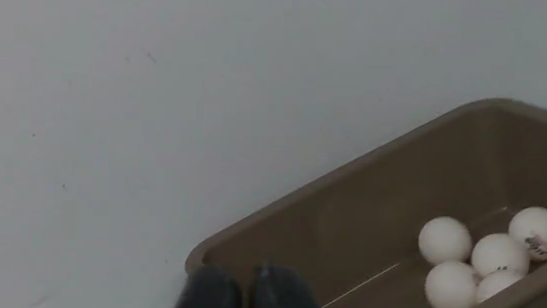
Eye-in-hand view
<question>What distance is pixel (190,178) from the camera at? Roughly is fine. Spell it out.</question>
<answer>twenty-six inches</answer>
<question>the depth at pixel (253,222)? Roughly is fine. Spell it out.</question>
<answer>twenty-six inches</answer>
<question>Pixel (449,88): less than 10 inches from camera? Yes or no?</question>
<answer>no</answer>
